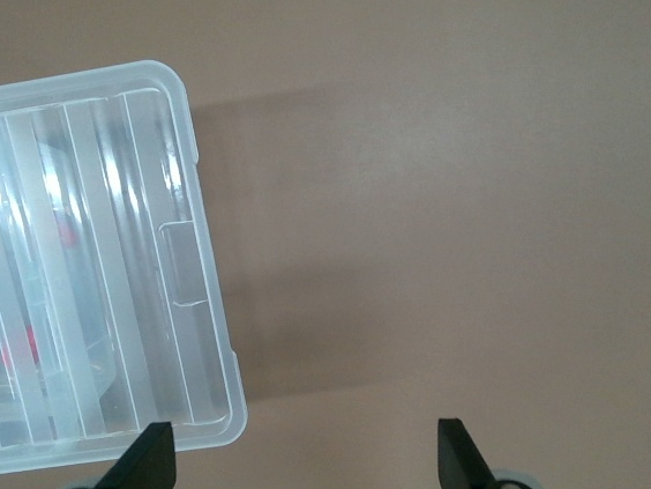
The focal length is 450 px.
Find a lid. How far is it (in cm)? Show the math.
Location: (139, 276)
Endpoints: (58, 77), (108, 460)
Size in the image = sqrt((108 - 58)**2 + (460 - 77)**2) = 386 px
Actual size ~ 39.7 cm
Distance = focal length * actual size / size in the image = 450 * 39.7 / 386 = 46.3 cm
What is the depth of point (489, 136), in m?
0.592
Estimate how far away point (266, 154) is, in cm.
60.1
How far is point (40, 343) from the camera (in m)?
0.512
